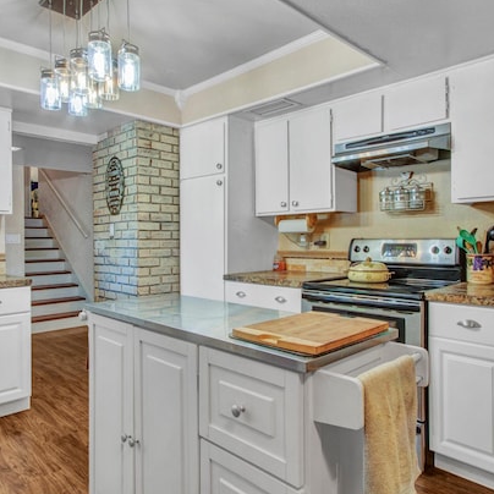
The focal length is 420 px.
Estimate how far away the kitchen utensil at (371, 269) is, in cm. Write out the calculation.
Edges: (347, 272), (390, 272)
Physical size ≈ 29.0 cm
Size in the image = 390 − 347 = 43 px
Depth = focal length × physical size ÷ size in the image = 420 × 29.0 ÷ 43 = 283.3 cm
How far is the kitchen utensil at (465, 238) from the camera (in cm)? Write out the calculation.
Edges: (467, 229), (467, 252)
Physical size ≈ 14.1 cm
Size in the image = 252 − 229 = 23 px
Depth = focal length × physical size ÷ size in the image = 420 × 14.1 ÷ 23 = 257.5 cm
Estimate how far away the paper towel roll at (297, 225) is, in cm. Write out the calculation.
Edges: (277, 227), (313, 225)
Physical size ≈ 29.8 cm
Size in the image = √((313 − 277)² + (227 − 225)²) = 36 px
Depth = focal length × physical size ÷ size in the image = 420 × 29.8 ÷ 36 = 347.7 cm
